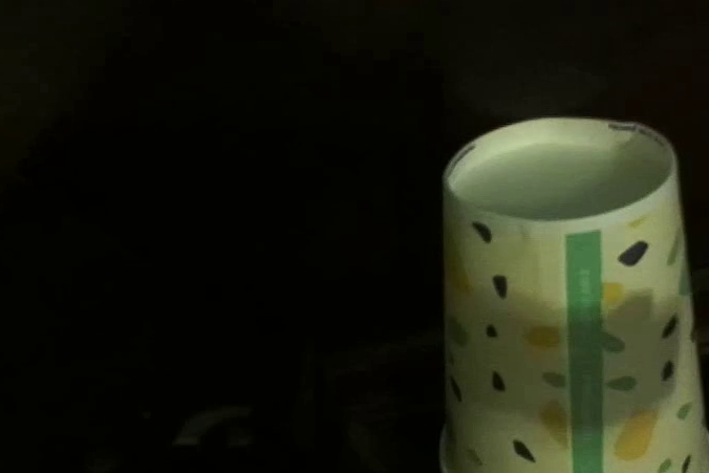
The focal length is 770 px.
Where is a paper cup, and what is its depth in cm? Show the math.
Position in the image: (576, 446)
Edge pixels: (446, 326), (693, 320)
Span in the image = √((693 − 446)² + (326 − 320)²) = 247 px
Real span ≈ 6.9 cm
Distance = focal length × real span / span in the image = 770 × 6.9 / 247 = 21.5 cm
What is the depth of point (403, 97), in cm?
22.6
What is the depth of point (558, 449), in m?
0.22
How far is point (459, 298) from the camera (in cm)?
21.7
